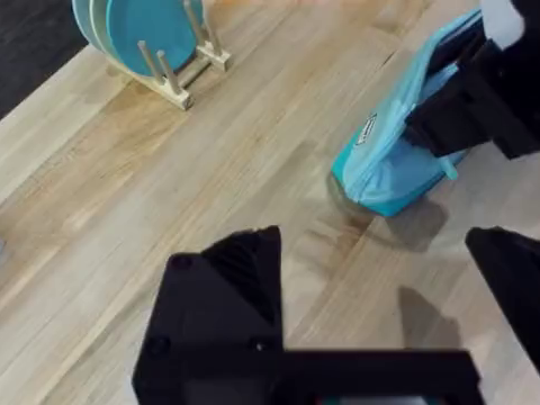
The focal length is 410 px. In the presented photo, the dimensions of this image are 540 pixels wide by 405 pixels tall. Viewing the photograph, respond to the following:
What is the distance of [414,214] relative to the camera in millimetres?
384

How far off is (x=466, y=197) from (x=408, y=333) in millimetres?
142

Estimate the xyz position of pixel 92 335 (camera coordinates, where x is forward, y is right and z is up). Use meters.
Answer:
(0.366, -0.156, -0.118)

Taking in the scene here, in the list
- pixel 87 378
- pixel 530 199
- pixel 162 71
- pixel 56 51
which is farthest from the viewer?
pixel 56 51

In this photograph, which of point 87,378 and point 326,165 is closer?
point 87,378

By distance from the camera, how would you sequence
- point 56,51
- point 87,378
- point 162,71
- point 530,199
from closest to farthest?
1. point 87,378
2. point 530,199
3. point 162,71
4. point 56,51

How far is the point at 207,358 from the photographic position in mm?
102

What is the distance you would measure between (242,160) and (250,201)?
0.159 ft

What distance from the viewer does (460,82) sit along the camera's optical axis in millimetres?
233

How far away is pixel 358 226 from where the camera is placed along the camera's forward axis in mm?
384

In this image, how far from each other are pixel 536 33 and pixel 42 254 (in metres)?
0.43

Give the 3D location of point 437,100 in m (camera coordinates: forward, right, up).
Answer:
(0.256, 0.105, 0.064)

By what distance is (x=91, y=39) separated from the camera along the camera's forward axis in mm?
427

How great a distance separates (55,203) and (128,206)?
0.08 metres

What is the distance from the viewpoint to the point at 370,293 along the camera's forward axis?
35.8 centimetres

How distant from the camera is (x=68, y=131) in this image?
0.46 m

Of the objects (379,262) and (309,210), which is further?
(309,210)

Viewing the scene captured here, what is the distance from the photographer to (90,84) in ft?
1.59

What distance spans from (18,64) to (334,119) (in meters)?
1.76

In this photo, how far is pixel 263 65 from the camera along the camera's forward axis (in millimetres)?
474

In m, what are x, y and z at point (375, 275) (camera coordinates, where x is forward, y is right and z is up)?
(0.364, 0.094, -0.065)

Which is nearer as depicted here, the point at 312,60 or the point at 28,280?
the point at 28,280

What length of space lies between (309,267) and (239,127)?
0.17m
